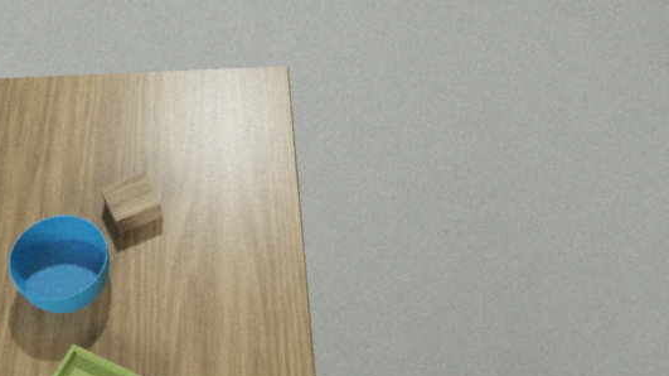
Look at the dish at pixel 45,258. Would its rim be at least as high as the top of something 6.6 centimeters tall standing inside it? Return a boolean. False
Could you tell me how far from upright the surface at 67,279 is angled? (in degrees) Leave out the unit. 90
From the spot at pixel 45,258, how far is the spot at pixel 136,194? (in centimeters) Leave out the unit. 10.3
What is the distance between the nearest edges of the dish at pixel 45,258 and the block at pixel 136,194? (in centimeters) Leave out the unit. 2.1
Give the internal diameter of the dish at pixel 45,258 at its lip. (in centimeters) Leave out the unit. 8.5
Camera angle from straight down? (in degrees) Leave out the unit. 35
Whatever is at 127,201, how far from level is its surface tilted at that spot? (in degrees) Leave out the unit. 0
